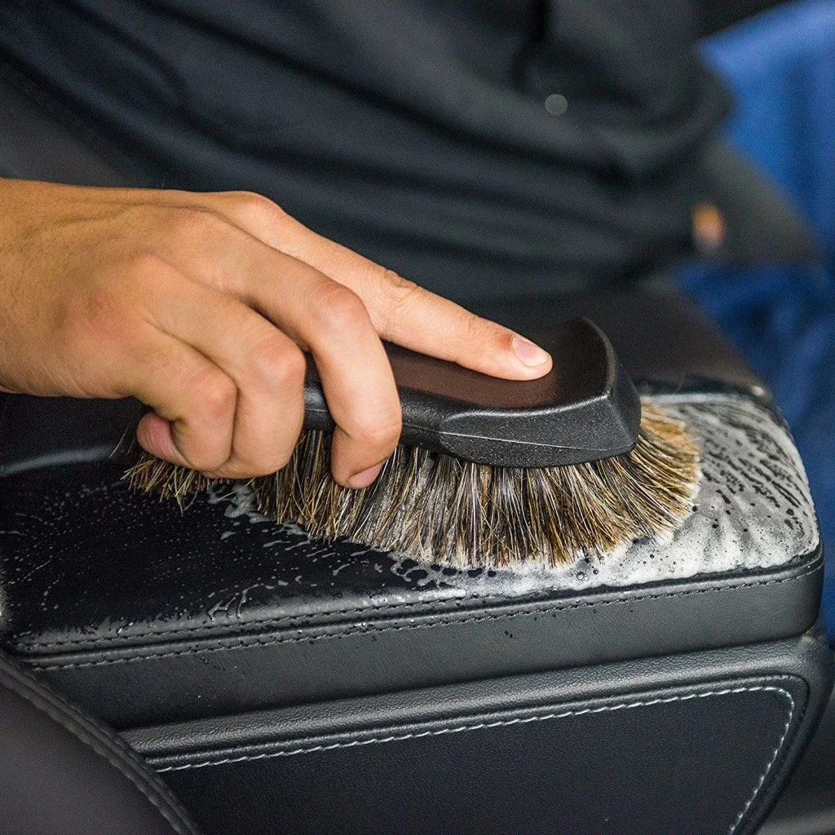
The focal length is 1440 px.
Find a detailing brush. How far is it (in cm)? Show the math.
Pixel: (488, 465)
Edge pixels: (134, 486), (697, 448)
Size in pixels = sqrt((697 - 134)^2 + (486 - 448)^2) = 564 px
Real size: about 16.5 cm
Depth = focal length * real size / size in pixels = 1440 * 16.5 / 564 = 42.1 cm
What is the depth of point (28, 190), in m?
0.433
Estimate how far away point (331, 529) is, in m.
0.426
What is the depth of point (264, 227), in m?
0.424
